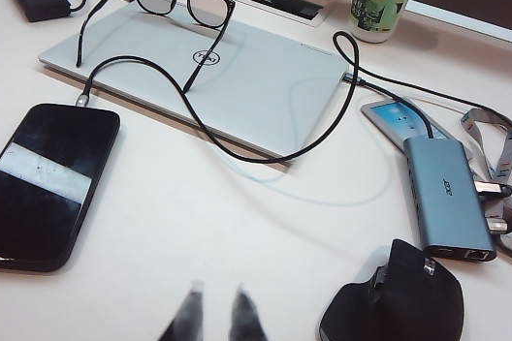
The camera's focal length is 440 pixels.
- Horizontally speaking, is the flat matte black phone seen at column 34, row 182 right of the tool tip?
= nope
- Find the distance between the flat matte black phone seen at column 34, row 182 and the camera. (in millimeters)
= 343
